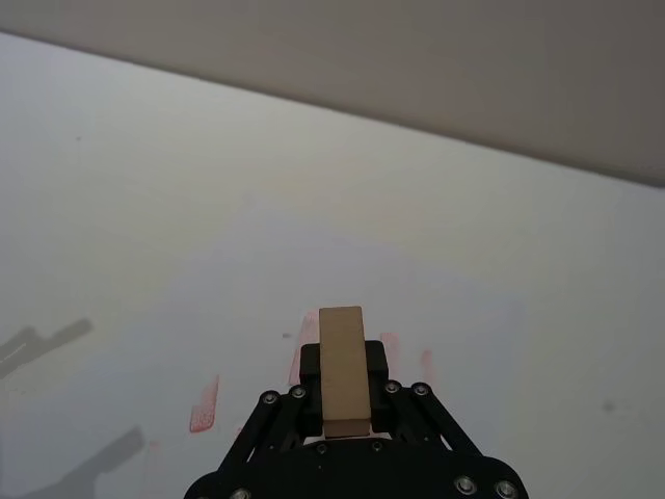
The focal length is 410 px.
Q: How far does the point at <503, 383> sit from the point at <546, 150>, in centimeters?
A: 22.3
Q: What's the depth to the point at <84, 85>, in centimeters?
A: 44.1
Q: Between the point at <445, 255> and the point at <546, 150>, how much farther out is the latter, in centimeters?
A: 5.9
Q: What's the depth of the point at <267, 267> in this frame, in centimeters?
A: 28.9
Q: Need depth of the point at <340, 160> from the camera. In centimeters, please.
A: 36.5
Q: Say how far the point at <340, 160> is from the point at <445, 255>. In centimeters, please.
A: 13.0
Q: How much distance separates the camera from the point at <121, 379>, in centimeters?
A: 23.4
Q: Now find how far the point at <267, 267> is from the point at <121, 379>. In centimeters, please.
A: 11.3
